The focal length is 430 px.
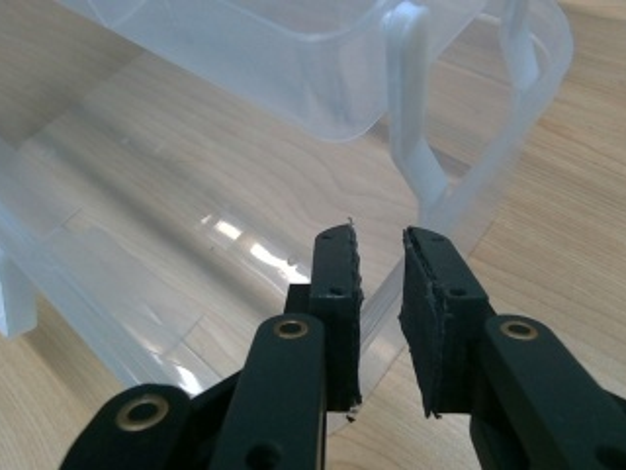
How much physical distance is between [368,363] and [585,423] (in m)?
0.153

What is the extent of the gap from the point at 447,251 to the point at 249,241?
0.168m

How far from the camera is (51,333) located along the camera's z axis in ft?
0.780

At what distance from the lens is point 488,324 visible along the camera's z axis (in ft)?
0.228

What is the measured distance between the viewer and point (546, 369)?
5.8 centimetres

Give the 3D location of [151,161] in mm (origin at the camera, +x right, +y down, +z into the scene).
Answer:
(-108, -49, 292)

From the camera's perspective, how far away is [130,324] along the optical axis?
0.759 feet

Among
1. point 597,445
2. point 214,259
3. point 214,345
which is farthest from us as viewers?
point 214,259

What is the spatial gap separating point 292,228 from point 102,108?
193 millimetres

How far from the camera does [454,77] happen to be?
0.931 ft

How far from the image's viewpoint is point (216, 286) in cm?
23.3

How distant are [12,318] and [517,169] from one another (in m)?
0.254

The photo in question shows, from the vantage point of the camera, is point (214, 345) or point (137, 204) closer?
point (214, 345)

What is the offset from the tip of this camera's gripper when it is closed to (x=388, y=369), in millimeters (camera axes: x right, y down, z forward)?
(18, 56, 83)

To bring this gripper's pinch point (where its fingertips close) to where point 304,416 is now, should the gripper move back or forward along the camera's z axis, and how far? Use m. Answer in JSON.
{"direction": "back", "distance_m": 0.059}

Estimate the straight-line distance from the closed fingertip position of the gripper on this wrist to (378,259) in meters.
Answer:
0.114

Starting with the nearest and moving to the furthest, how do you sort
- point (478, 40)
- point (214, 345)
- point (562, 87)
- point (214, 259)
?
1. point (214, 345)
2. point (214, 259)
3. point (562, 87)
4. point (478, 40)

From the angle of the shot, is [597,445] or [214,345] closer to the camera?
[597,445]

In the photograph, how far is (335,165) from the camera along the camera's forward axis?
0.860ft

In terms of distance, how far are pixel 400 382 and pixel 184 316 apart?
0.115 metres

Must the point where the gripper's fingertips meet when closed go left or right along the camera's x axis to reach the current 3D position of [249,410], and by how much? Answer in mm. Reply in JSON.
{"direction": "left", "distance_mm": 24}

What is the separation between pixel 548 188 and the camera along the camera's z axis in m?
0.227

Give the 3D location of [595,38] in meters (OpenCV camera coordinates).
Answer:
(0.195, -0.136, 0.279)

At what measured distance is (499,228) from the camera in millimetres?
221

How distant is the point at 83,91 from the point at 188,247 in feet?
0.622

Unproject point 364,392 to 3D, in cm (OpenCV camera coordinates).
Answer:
(2.4, 7.1, 19.1)
